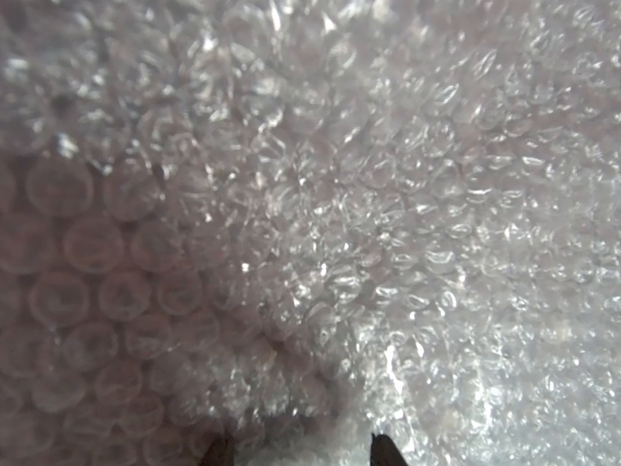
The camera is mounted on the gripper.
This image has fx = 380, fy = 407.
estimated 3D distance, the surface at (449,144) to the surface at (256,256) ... 5.8cm
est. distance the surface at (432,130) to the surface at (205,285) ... 6.7cm
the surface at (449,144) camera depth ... 10.1cm
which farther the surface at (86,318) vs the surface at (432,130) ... the surface at (432,130)
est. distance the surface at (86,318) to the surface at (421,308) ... 8.3cm
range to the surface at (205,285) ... 8.6cm
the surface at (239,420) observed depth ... 9.4cm
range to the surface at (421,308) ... 10.7cm
